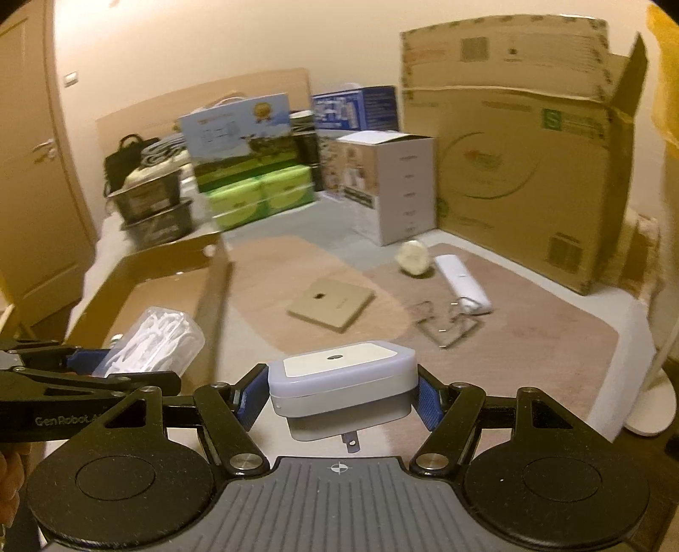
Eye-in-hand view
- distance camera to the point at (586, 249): 335 millimetres.
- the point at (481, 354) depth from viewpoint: 320 millimetres.
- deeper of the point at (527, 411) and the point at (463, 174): The point at (463, 174).
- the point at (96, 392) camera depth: 114 millimetres.
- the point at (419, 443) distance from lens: 248 millimetres.
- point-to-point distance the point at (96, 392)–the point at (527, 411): 173 millimetres.
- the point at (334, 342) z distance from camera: 367 millimetres.
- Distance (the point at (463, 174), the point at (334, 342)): 355 millimetres.
